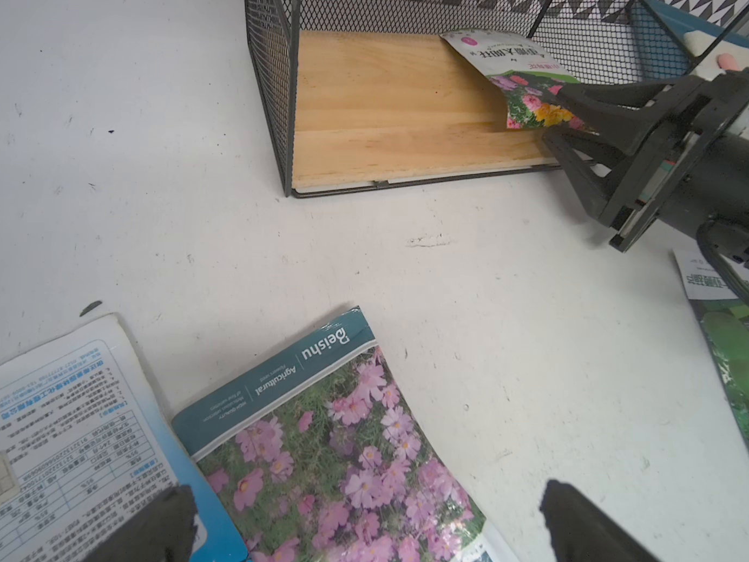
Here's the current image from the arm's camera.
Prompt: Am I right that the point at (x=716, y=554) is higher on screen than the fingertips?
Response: No.

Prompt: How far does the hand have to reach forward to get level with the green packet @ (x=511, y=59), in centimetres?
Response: 35 centimetres ahead.

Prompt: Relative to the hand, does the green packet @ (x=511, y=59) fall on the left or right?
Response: Pretty sure it's right.

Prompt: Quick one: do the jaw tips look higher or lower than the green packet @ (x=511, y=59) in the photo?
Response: The jaw tips are lower in the photo.

